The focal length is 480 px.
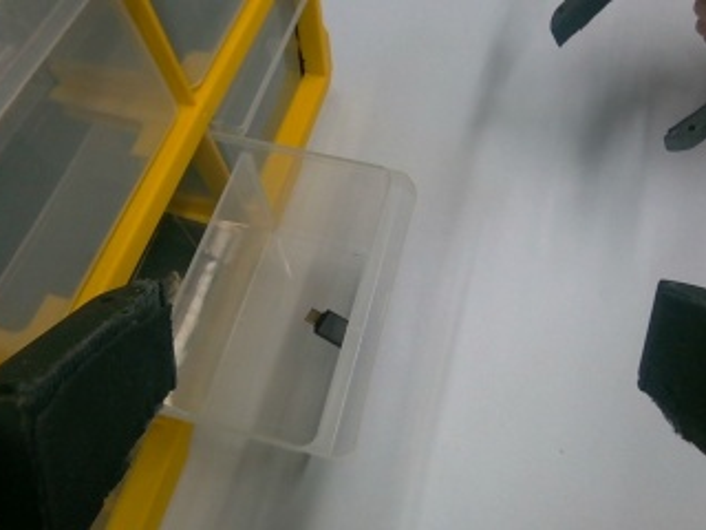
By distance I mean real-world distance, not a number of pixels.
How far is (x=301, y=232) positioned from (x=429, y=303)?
3.52 inches

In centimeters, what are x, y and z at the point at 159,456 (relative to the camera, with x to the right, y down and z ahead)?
(-9.5, 9.4, 23.7)

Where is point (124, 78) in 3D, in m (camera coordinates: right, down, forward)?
(-0.078, -0.063, 0.164)

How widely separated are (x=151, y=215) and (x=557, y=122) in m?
0.288

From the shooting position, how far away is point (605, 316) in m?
0.281

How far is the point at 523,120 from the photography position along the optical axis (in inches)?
13.60

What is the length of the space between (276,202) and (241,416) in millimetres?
121

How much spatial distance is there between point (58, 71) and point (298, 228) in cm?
16.5

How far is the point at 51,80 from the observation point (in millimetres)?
136

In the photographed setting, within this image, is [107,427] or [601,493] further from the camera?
[601,493]

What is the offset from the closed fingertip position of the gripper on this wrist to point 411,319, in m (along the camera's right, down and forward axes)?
(0.023, 0.025, 0.174)

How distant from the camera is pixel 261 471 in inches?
10.07

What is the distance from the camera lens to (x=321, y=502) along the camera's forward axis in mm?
248

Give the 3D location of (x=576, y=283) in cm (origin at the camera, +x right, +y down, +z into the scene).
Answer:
(13.8, 1.2, 29.1)

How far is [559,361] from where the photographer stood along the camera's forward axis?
10.70 inches

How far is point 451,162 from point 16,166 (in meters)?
0.262

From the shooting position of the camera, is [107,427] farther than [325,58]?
No

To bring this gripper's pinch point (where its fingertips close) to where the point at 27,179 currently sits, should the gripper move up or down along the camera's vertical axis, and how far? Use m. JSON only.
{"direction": "up", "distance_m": 0.032}

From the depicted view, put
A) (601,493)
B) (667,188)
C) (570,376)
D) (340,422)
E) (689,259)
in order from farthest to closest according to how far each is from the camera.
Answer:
(667,188) > (689,259) > (570,376) > (601,493) > (340,422)

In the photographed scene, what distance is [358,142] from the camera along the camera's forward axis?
0.345 metres

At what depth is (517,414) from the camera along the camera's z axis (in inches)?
10.28

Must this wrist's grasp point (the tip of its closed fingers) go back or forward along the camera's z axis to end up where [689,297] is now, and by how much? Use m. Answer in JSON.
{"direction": "back", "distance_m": 0.035}

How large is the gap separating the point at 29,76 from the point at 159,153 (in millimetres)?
74

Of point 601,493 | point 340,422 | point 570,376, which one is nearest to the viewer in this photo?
point 340,422

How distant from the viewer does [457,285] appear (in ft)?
0.966

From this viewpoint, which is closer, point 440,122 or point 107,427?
point 107,427

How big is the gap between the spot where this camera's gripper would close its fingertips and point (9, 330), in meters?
0.118
